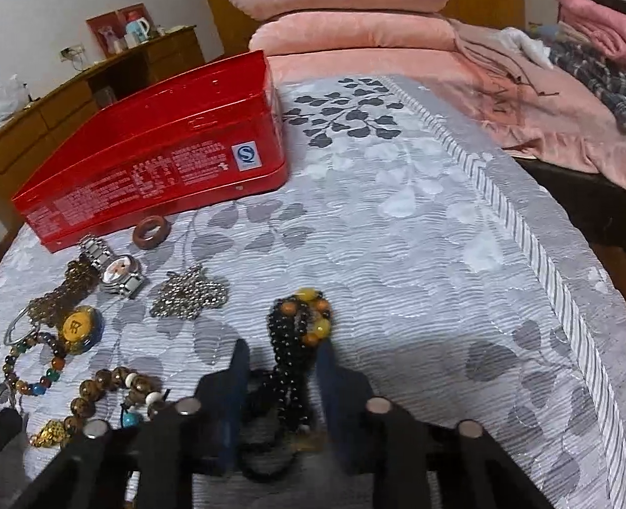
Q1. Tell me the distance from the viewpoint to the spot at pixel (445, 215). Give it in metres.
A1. Around 0.17 m.

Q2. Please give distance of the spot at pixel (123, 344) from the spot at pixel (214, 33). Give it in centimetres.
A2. It comes to 420 cm.

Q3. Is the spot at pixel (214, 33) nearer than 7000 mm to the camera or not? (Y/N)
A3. Y

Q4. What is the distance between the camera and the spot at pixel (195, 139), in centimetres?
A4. Roughly 17 cm.

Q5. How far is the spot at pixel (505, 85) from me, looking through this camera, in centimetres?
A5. 55 cm, roughly.

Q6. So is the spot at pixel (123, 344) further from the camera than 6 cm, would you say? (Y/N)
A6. Y

